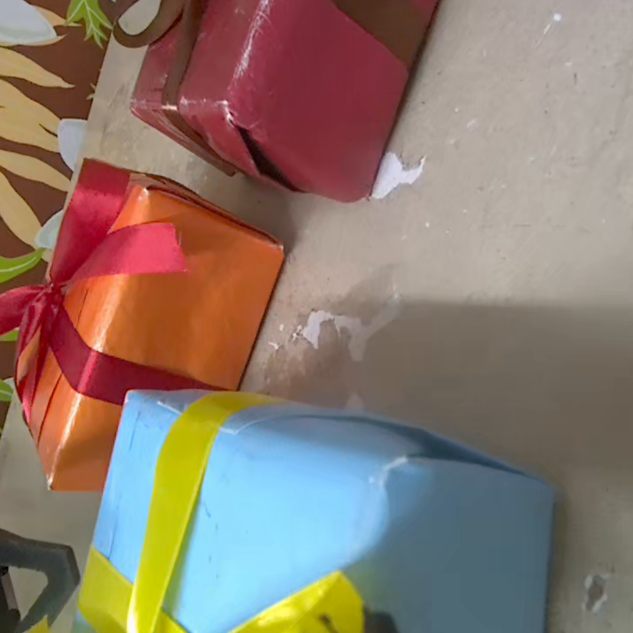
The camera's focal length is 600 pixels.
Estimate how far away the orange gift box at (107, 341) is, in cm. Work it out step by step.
Physical span ≈ 13.5 cm
Endpoints: (33, 434), (214, 207)
Span in pixels = √((214 − 33)² + (434 − 207)²) = 290 px
Depth = focal length × physical span / span in pixels = 600 × 13.5 / 290 = 27.9 cm
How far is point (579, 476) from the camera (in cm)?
16.9
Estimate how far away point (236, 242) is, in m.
0.29
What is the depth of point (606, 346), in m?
0.17
